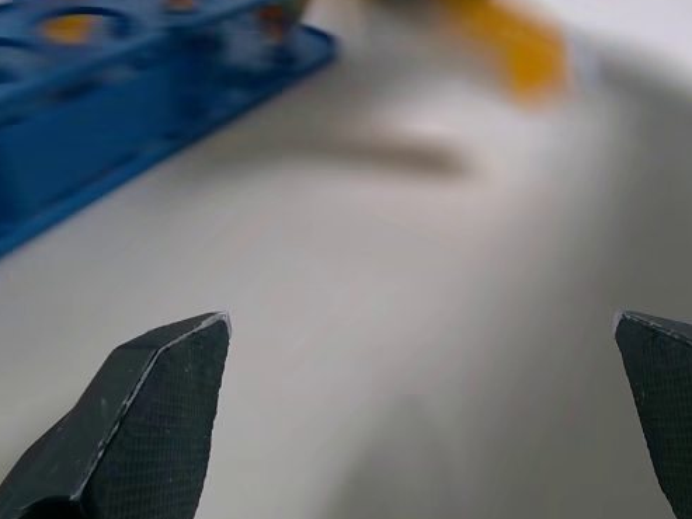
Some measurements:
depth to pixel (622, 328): 95 mm.
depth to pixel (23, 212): 168 mm.
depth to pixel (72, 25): 186 mm.
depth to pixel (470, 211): 208 mm.
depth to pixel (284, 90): 259 mm.
